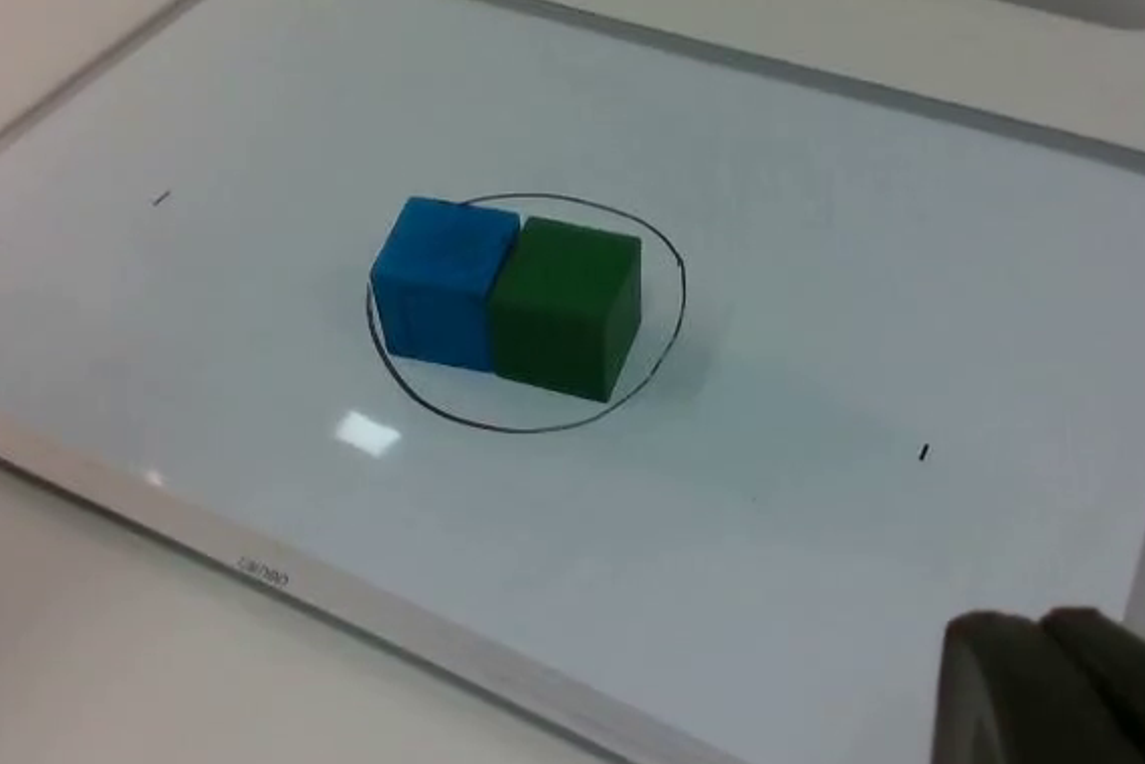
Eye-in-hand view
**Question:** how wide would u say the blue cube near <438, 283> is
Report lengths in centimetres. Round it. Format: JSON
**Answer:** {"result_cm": 5}

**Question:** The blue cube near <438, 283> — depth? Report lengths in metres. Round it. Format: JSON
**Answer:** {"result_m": 0.48}

